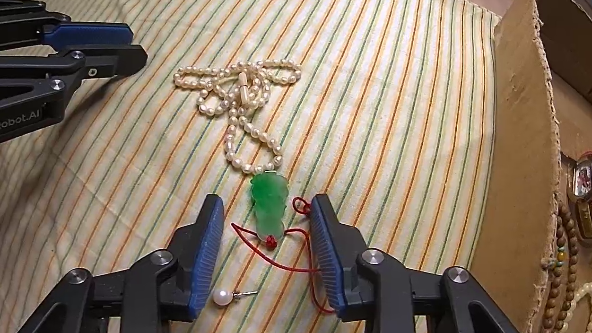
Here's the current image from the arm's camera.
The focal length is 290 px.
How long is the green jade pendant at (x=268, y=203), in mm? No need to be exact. 35 mm
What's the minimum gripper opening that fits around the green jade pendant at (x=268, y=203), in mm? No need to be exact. 15 mm
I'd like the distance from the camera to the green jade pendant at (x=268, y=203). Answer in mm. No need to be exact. 124 mm
